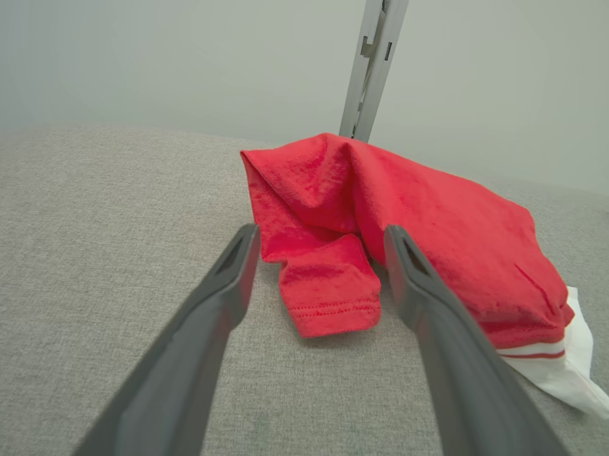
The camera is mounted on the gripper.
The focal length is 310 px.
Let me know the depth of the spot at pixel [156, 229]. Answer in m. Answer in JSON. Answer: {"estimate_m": 0.251}
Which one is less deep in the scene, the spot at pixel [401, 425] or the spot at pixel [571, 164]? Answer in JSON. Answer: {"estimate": "spot at pixel [401, 425]"}
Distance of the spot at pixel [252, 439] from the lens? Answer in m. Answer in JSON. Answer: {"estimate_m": 0.155}
